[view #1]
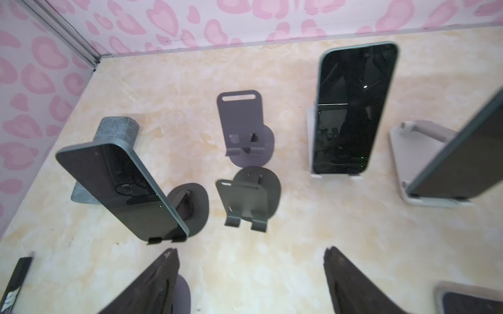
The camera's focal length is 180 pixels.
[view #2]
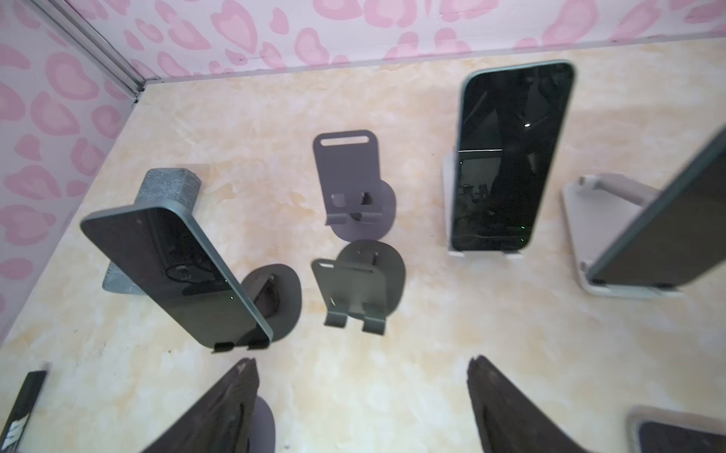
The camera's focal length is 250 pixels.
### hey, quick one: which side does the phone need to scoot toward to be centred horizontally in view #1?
left

